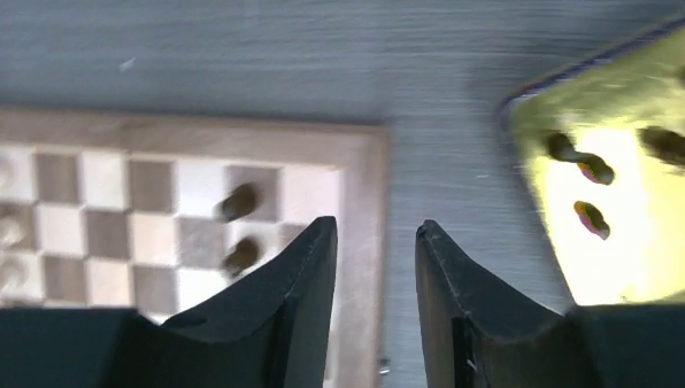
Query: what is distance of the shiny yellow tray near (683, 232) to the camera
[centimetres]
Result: I'd say 25.4 centimetres.
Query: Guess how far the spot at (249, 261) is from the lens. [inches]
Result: About 10.8 inches.
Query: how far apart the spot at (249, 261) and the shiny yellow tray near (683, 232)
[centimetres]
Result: About 23.5 centimetres apart.
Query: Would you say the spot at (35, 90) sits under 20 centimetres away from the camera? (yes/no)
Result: no
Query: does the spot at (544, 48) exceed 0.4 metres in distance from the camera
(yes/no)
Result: no
